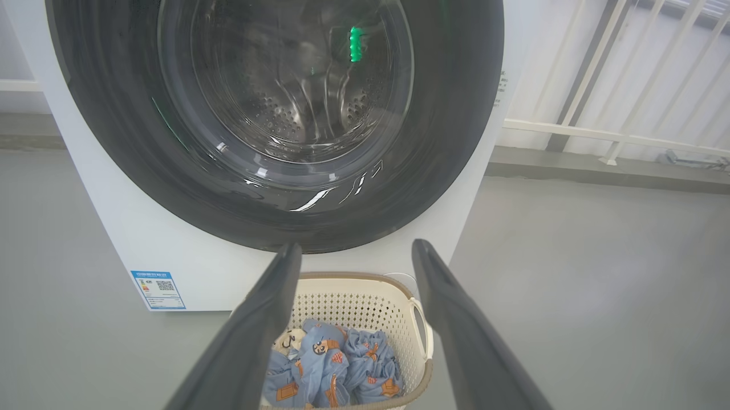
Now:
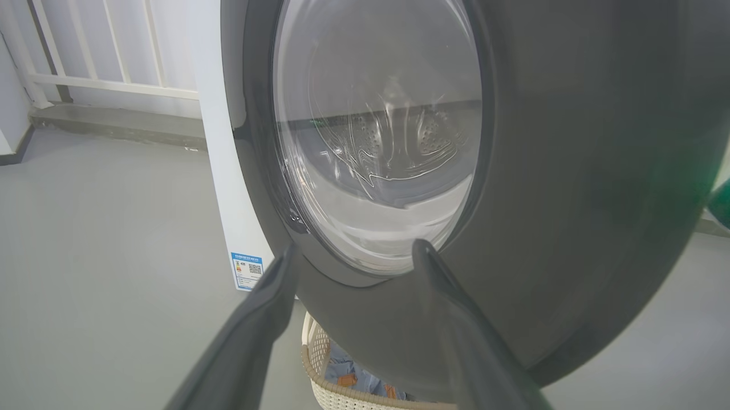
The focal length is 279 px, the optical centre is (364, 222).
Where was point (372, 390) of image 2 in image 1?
[312, 401]
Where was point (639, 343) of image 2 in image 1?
[570, 294]
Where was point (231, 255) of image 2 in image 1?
[132, 274]
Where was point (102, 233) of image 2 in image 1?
out of view
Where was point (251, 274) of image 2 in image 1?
[162, 292]
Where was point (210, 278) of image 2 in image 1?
[117, 302]
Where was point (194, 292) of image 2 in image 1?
[97, 322]
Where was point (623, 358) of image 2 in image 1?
[557, 312]
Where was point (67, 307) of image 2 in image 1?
out of view
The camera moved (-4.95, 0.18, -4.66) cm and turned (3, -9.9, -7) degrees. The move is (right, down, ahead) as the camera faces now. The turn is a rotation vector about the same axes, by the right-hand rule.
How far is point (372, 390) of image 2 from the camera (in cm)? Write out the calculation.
Same point in image 1: (312, 401)
Lens distortion: small
With the camera's turn undone = (312, 401) rotated by (-3, 9.9, 7) degrees = (337, 413)
Parallax in x = 337 - 372 = -35 px
Pixels from centre = 337 - 364 = -27 px
Depth = (focal length * move right - pixels from centre * move ahead) / parallax = (279 * (-4.95) - (-27) * (-4.66)) / (-35) = (-1381.05 - 125.82) / (-35) = -1506.87 / (-35) = 43.1 cm
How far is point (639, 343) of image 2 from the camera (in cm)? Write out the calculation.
Same point in image 1: (570, 294)
Lens distortion: too large to triangulate
Depth by eye ≈ 67.7 cm
